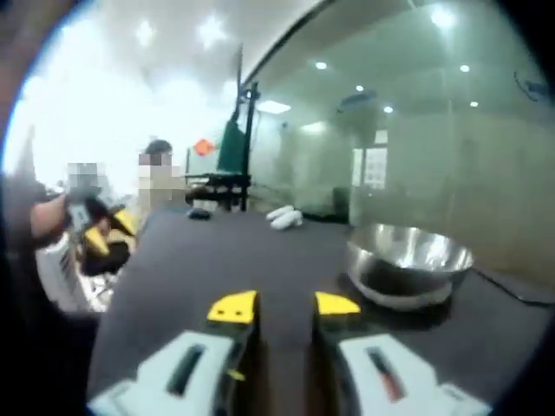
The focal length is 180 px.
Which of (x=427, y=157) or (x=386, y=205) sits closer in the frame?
(x=427, y=157)

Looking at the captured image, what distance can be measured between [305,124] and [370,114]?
46.7 cm

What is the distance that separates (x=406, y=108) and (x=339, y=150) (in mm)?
368

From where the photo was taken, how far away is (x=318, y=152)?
895 millimetres

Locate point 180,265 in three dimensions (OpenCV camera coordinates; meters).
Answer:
(-0.187, 0.098, 0.275)

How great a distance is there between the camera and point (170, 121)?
2.99 meters

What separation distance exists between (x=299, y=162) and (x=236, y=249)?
79.9 cm

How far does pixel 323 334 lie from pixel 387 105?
713mm

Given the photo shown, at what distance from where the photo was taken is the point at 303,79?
944 millimetres

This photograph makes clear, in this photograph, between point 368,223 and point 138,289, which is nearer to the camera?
point 138,289

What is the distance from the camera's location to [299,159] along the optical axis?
41.85 inches

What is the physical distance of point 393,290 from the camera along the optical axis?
0.492 ft

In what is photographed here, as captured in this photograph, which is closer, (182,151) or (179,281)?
(179,281)

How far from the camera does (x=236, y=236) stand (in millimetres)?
473

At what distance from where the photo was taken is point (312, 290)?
25.0cm

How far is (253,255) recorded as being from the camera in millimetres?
364

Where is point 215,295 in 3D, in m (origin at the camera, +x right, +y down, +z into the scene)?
(-0.095, 0.115, 0.214)

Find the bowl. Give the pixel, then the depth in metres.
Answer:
[408, 260], 0.239 metres
